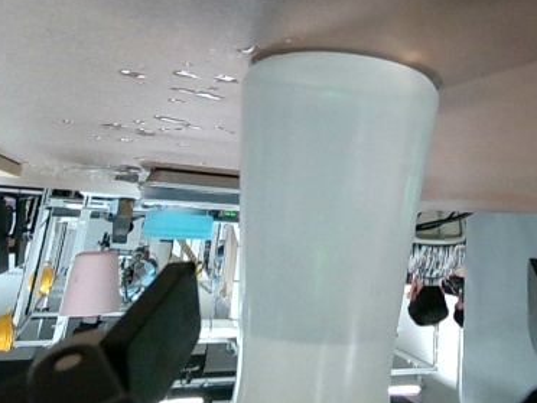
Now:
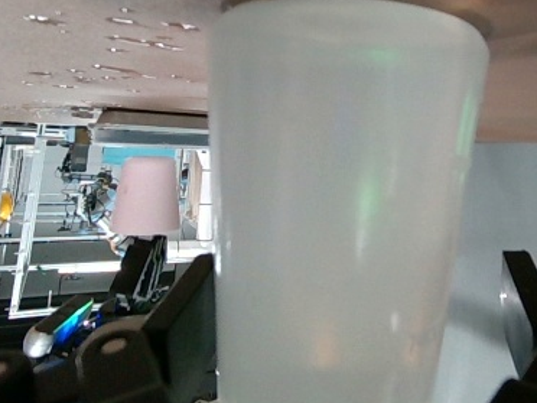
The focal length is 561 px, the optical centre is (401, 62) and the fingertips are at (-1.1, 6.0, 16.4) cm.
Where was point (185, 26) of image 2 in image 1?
[227, 78]
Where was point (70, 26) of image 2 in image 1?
[146, 78]
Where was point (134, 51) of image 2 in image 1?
[188, 101]
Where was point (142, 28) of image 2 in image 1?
[197, 80]
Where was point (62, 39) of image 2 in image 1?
[137, 91]
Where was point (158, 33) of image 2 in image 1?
[208, 85]
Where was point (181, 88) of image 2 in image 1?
[221, 142]
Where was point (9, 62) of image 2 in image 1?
[90, 114]
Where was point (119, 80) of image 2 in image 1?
[172, 131]
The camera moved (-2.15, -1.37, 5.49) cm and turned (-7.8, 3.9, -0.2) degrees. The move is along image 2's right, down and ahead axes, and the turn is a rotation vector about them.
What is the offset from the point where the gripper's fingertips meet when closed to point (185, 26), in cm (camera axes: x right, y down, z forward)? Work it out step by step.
Match in image 1: (227, 78)
Lens distortion: small
With the camera's turn undone = (227, 78) rotated by (7.8, -3.9, 0.2) degrees = (183, 0)
Parallax in y = 0 - 26 = -26 px
Pixels from centre = 0 - 62 = -62 px
Depth = (focal length * move down - pixels from centre * move ahead) / parallax = (561 * (-1.37) - (-62) * 5.49) / (-26) = (-768.57 - (-340.38)) / (-26) = -428.19 / (-26) = 16.5 cm
Right of the camera = (x - centre x) * depth / focal length = (185 - 401) * 16.5 / 561 = -6.4 cm
Down from the camera = (y - centre y) * depth / focal length = (26 - 62) * 16.5 / 561 = -1.1 cm
From the fingertips = (right, down, depth) - fingertips = (-6.4, -1.1, 16.5) - (-1.1, 6.0, 16.4) = (-5.3, -7.1, 0.1) cm
If I closed now, would that point be between the fingertips? no
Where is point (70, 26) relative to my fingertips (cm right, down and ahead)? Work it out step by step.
Match in image 1: (146, 78)
Lens distortion: small
With the camera's turn undone = (146, 78) rotated by (7.8, -3.9, 0.2) degrees = (97, 0)
Parallax in x = 97 - 70 = 27 px
Pixels from centre = 97 - 401 = -304 px
Depth = (focal length * move right - pixels from centre * move ahead) / parallax = (561 * (-2.15) - (-304) * 5.49) / 27 = (-1206.15 - (-1668.96)) / 27 = 462.81 / 27 = 17.1 cm
Right of the camera ~ -10.3 cm
Down from the camera ~ -1.1 cm
From the fingertips = (right, down, depth) - fingertips = (-10.3, -1.1, 17.1) - (-1.1, 6.0, 16.4) = (-9.2, -7.1, 0.7) cm
If I closed now, would that point be between the fingertips? no
